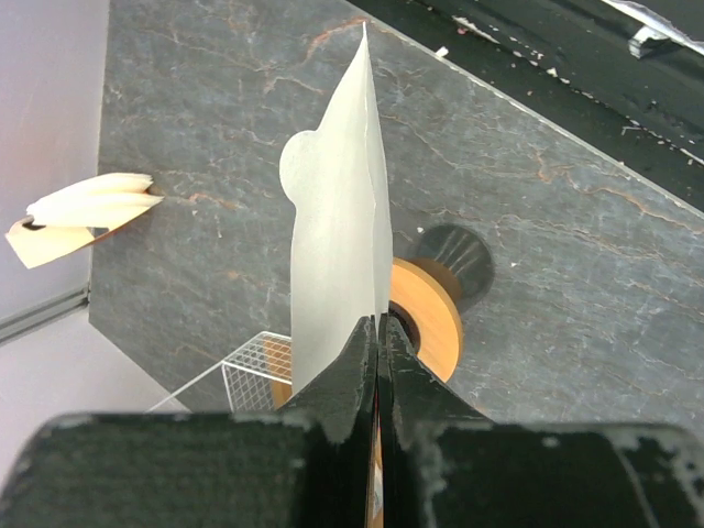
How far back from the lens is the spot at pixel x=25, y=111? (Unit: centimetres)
64.8 cm
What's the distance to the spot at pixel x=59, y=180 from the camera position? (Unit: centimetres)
75.3 cm
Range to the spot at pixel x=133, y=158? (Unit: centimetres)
67.1 cm
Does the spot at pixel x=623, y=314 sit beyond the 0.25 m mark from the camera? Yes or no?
Yes
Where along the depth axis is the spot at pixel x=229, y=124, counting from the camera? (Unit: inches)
22.0 in
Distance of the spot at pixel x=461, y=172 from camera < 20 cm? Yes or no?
No
